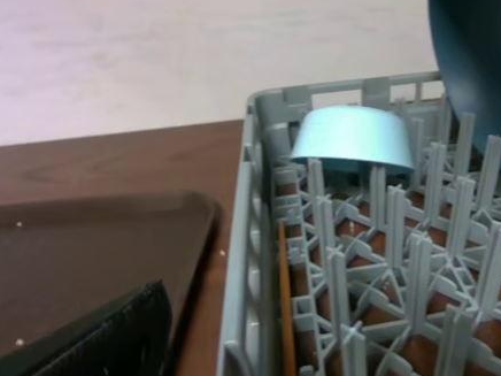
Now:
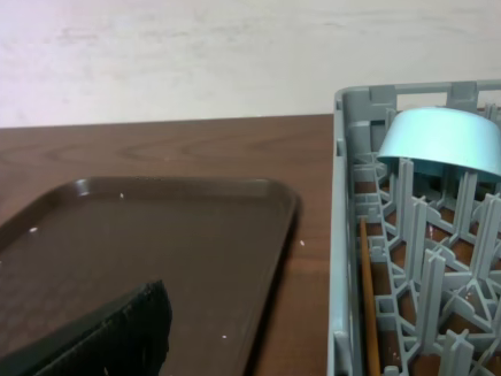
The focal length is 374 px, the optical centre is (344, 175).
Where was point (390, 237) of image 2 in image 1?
[309, 237]
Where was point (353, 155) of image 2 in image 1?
[273, 158]
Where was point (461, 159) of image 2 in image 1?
[368, 154]
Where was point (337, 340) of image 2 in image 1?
[229, 350]
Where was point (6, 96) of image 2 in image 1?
out of view
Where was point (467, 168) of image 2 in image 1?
[373, 162]
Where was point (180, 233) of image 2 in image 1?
[90, 258]
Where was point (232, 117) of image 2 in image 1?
[149, 129]
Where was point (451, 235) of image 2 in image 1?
[368, 228]
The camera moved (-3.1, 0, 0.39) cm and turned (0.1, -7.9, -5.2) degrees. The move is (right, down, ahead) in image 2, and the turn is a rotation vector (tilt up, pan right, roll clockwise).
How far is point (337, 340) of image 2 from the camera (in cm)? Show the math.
Same point in image 1: (229, 350)
Lens distortion: small
Without the rotation = (229, 350) rotated by (-0.1, 7.9, 5.2) degrees = (269, 336)
Shift in x = 269 − 337 = -68 px
Pixels from centre = 269 − 344 = -75 px
Depth = (focal length × move right − pixels from centre × move ahead) / shift = (374 × (-3.1) − (-75) × 0.39) / (-68) = (-1159.4 − (-29.25)) / (-68) = -1130.15 / (-68) = 16.6 cm
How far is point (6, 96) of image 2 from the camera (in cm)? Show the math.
Same point in image 1: out of view, so can't triangulate
Depth ≈ 59.6 cm
